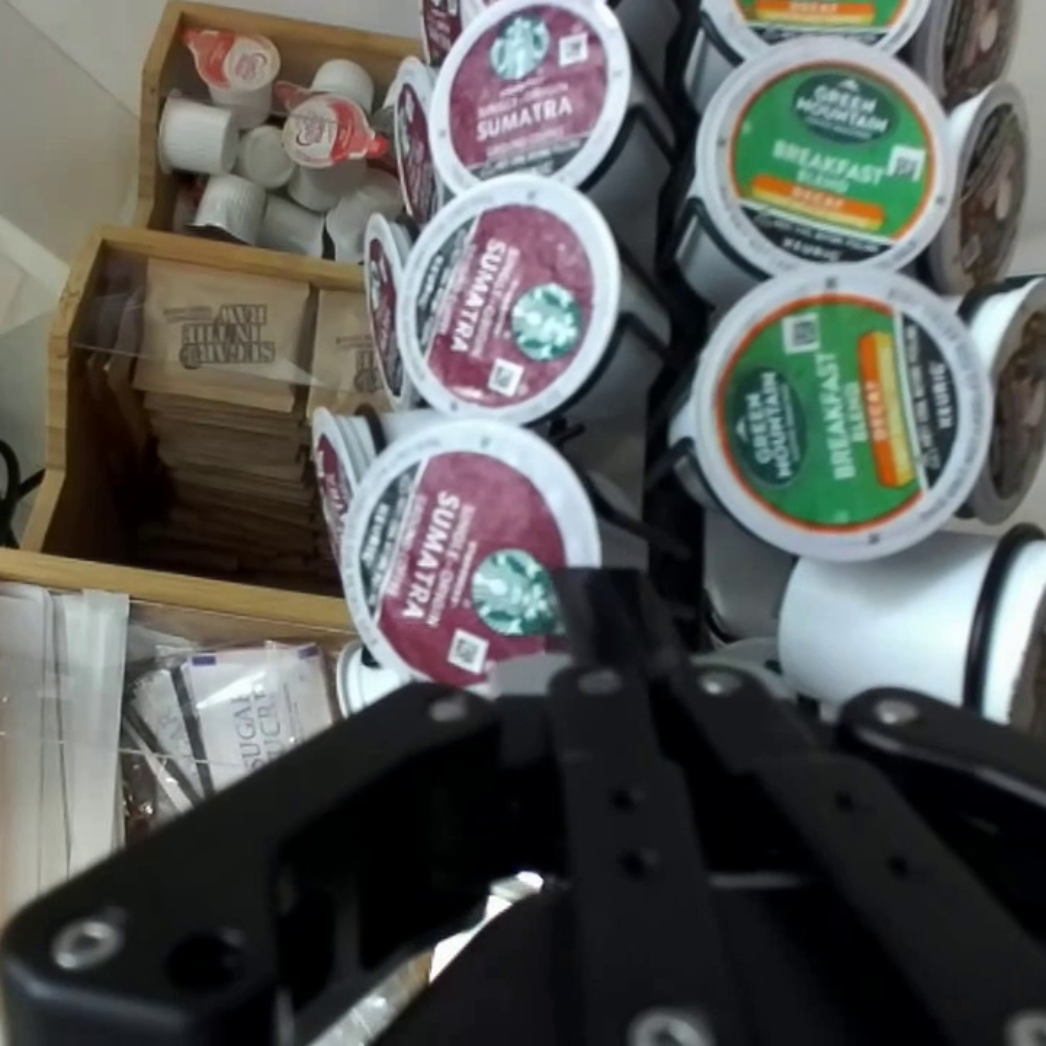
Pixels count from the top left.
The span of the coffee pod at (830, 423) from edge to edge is 47mm.
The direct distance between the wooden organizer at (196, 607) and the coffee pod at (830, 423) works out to 224mm.
